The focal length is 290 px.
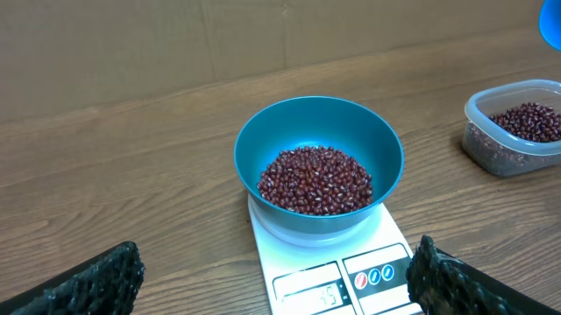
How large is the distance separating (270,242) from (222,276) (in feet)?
0.209

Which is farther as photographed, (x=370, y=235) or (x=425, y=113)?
(x=425, y=113)

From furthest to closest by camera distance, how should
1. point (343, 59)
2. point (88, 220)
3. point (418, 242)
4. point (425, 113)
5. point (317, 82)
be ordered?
point (343, 59) → point (317, 82) → point (425, 113) → point (88, 220) → point (418, 242)

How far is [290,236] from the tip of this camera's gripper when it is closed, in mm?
198

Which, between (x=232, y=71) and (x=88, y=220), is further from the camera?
(x=232, y=71)

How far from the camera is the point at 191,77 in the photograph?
561 mm

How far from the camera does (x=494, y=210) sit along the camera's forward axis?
346 millimetres

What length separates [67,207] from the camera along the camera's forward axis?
37.6 centimetres

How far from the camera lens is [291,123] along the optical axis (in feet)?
1.174

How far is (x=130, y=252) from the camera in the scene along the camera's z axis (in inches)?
3.54

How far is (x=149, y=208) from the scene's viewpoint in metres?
0.370

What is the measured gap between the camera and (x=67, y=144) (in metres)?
0.466

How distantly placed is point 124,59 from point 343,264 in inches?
19.55

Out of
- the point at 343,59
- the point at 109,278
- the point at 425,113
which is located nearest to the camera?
the point at 109,278

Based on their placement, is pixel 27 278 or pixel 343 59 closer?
pixel 27 278

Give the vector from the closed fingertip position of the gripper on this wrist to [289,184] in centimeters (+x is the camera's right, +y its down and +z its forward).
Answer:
(1.0, -0.5, 21.9)

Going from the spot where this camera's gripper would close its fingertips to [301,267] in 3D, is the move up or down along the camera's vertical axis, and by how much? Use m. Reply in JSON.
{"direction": "down", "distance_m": 0.076}

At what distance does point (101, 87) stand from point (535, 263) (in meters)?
0.689

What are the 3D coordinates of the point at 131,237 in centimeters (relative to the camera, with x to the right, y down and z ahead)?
(-18.0, 9.6, 34.2)

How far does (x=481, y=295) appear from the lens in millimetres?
66

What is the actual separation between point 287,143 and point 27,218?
1.158ft

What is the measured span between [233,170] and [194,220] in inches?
3.58

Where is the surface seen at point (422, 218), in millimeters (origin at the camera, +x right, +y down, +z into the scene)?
(171, 73, 342)

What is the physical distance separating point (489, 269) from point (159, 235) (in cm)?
37.1

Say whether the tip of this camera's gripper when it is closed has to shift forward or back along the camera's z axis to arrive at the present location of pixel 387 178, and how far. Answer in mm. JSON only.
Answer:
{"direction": "forward", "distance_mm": 190}

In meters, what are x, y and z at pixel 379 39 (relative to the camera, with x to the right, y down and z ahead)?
(0.214, -0.260, 0.621)

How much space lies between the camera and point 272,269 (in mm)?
285
